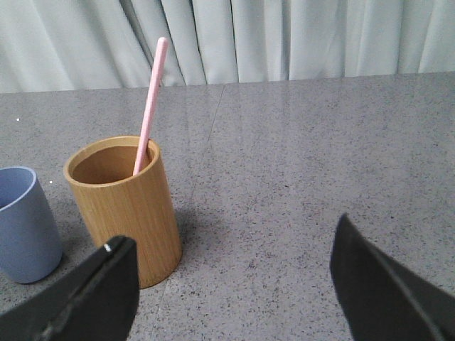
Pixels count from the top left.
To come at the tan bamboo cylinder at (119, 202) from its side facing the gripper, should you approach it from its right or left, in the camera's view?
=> Right.
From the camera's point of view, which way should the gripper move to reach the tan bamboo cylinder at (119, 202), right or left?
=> Left.
